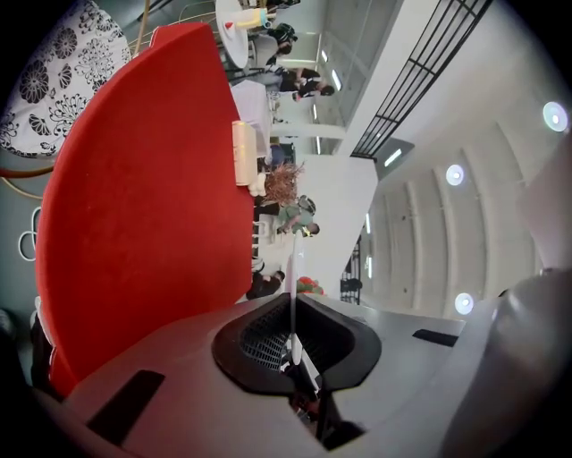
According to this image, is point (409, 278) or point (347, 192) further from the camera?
point (409, 278)

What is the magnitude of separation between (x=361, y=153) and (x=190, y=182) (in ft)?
15.520

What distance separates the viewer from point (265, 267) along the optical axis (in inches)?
121.48

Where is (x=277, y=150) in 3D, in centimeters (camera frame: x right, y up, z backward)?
(-23.5, 145.9, -236.5)

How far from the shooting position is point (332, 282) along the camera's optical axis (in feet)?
10.732

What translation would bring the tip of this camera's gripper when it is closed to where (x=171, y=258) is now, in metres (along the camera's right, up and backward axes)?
(-0.202, 0.003, -0.067)

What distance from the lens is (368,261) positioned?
6.935m

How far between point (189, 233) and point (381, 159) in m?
7.204

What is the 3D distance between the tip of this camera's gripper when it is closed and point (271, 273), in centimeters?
316.9

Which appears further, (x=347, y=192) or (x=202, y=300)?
(x=347, y=192)

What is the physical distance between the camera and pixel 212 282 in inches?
11.93

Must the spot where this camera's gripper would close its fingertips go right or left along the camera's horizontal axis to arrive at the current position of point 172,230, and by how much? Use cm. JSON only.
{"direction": "left", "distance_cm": 20.1}

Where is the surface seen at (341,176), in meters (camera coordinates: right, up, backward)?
(1.473, 1.443, -3.575)

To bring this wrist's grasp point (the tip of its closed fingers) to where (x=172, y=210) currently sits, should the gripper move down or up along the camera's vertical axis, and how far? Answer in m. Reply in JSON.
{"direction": "up", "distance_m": 0.081}

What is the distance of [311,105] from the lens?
5.704 metres

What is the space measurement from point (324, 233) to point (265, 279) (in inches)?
74.06

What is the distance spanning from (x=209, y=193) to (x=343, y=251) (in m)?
3.499

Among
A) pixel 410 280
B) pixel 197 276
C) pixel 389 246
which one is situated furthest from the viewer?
pixel 389 246

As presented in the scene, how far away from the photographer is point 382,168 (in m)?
4.987

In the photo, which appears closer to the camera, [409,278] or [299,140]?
[409,278]

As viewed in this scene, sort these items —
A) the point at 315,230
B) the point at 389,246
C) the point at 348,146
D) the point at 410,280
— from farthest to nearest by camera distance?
1. the point at 389,246
2. the point at 410,280
3. the point at 348,146
4. the point at 315,230

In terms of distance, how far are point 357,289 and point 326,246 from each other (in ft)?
9.525

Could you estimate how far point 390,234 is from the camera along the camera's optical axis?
18.435ft

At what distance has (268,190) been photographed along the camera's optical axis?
598 millimetres

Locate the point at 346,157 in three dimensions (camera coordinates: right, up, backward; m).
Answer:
(1.704, 2.105, -3.660)

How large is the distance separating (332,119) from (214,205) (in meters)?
5.404

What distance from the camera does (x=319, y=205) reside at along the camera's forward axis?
344.9cm
